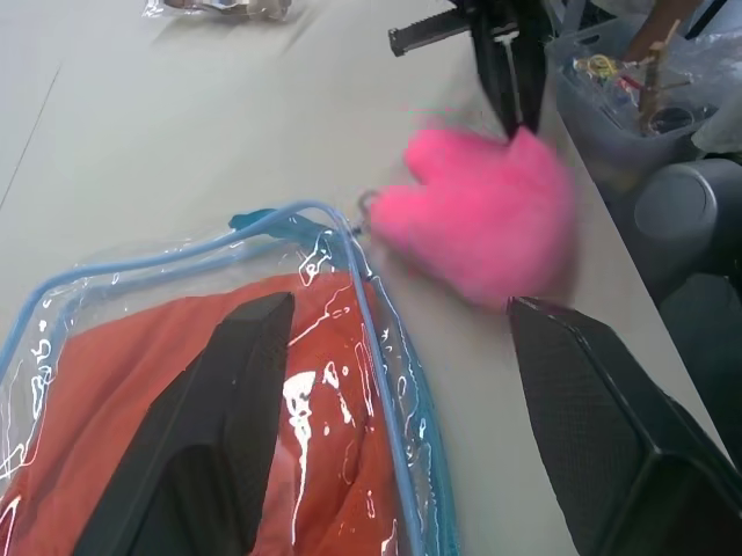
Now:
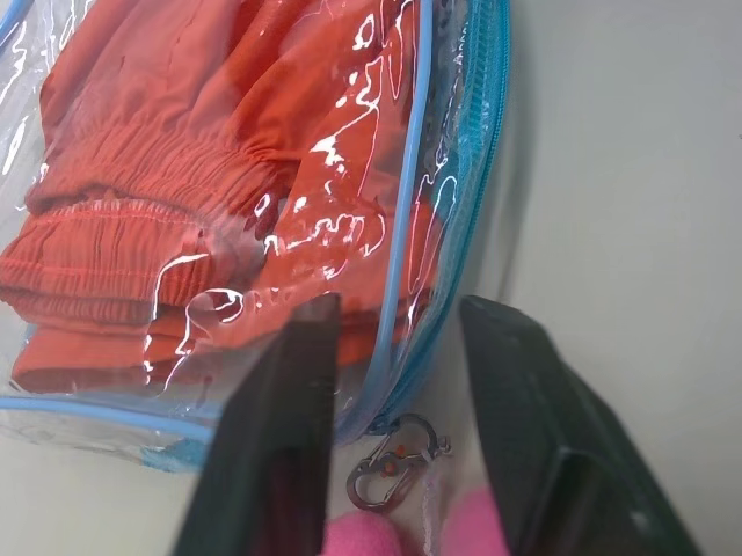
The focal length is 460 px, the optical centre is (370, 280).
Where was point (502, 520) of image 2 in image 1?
on the gripper
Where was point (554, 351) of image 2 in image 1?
on the gripper
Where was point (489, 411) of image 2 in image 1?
on the gripper
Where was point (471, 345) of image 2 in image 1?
on the gripper
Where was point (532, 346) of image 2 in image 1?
on the gripper
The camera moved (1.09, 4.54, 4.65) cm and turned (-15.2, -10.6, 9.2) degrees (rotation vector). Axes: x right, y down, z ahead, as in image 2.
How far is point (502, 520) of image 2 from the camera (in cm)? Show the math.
Same point in image 1: it moves with the camera, so can't triangulate
Estimated depth ≈ 7.3 cm
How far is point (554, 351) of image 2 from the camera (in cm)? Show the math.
Same point in image 1: it moves with the camera, so can't triangulate
Estimated depth ≈ 7.3 cm
